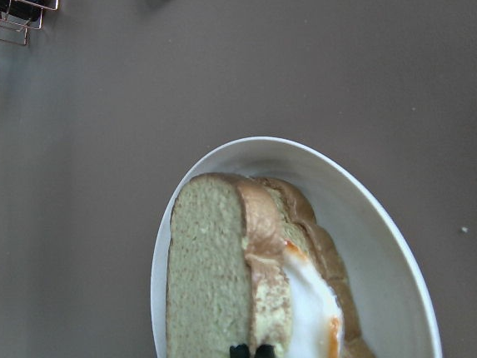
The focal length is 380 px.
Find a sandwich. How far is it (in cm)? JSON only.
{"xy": [259, 279], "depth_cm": 12.8}
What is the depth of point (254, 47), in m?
0.27
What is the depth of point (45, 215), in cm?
57.6
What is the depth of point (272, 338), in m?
0.12
